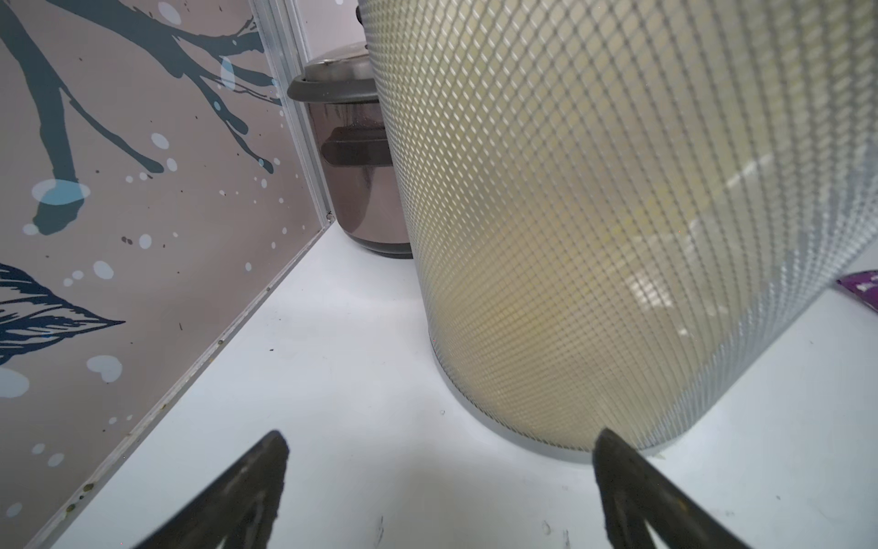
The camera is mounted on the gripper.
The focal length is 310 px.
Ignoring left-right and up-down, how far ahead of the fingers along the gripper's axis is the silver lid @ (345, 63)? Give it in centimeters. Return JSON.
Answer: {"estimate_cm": 25.6}
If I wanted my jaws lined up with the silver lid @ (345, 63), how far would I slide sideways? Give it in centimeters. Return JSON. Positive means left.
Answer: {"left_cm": 8.0}
